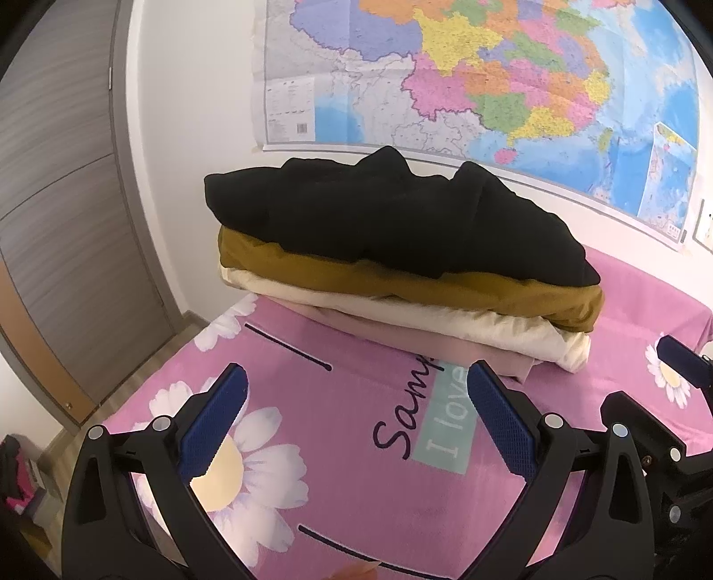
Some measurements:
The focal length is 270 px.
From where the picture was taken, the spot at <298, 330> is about 304 mm away.
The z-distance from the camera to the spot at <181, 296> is 1282 mm.
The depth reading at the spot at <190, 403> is 72 mm.
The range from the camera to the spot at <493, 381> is 89 mm.
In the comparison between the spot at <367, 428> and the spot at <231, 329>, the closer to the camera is the spot at <367, 428>.
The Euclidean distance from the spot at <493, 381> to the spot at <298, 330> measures 247 mm.
